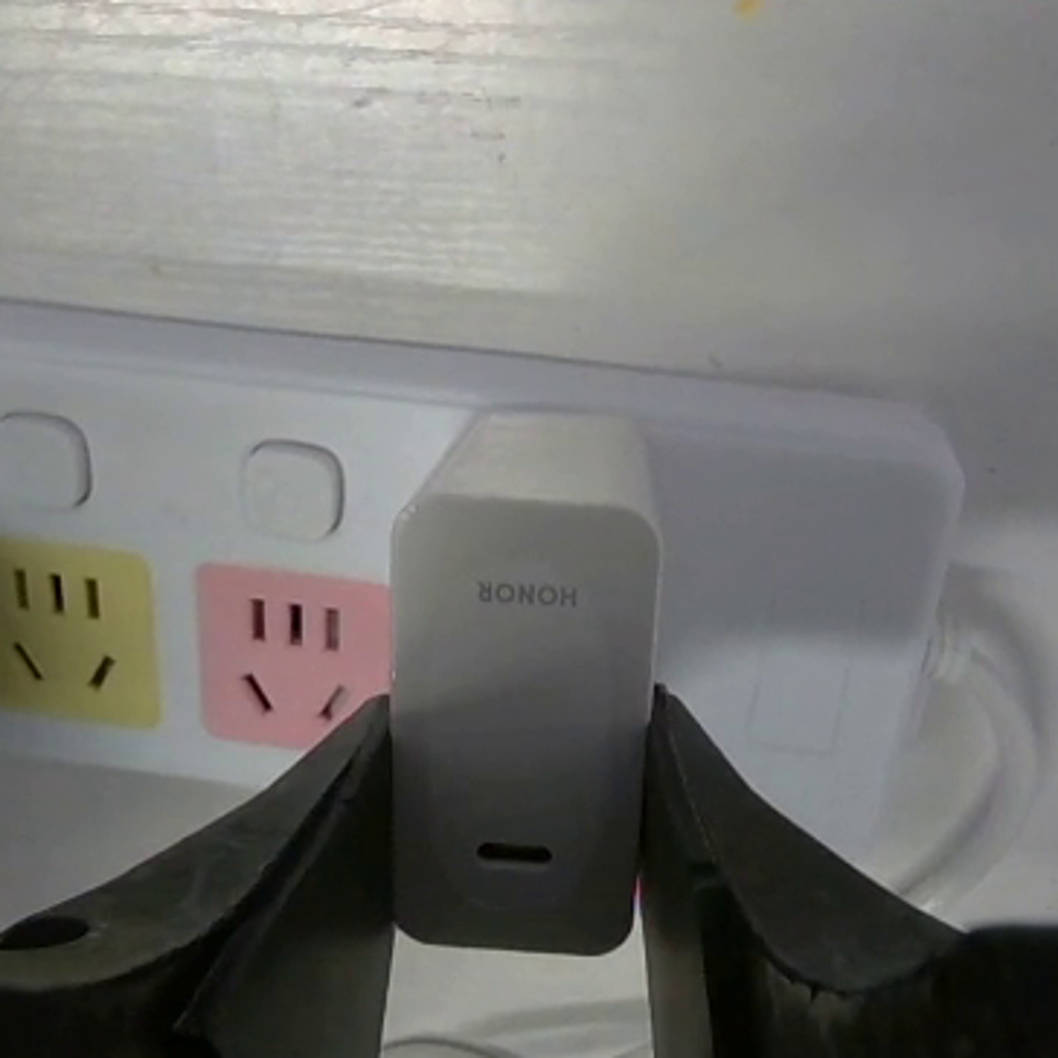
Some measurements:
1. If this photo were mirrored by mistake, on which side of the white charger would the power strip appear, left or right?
right
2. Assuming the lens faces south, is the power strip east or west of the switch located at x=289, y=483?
east
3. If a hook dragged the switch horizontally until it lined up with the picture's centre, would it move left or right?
right
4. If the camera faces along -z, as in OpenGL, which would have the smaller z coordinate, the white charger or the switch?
the switch
